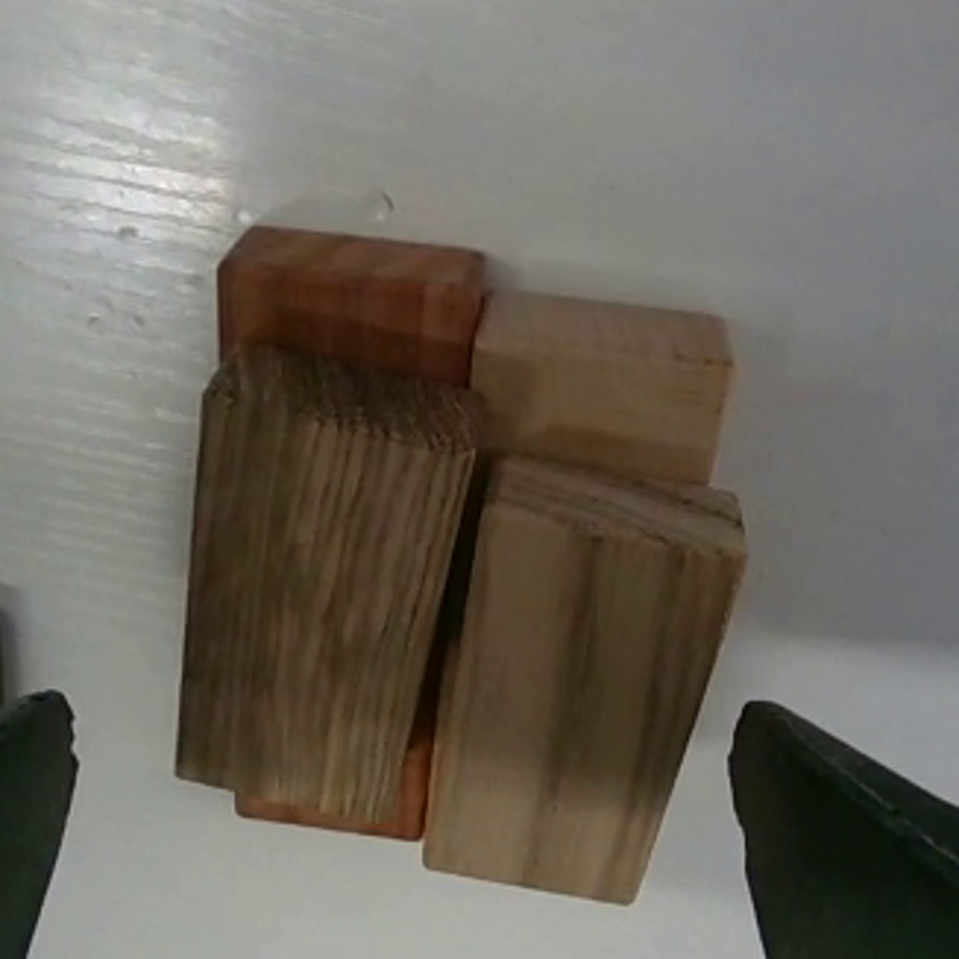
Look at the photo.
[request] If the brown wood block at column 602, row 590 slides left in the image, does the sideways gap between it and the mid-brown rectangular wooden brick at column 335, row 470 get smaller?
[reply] Yes
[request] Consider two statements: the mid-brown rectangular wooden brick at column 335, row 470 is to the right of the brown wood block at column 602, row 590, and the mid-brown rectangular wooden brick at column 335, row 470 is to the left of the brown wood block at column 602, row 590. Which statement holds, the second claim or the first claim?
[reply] The second claim
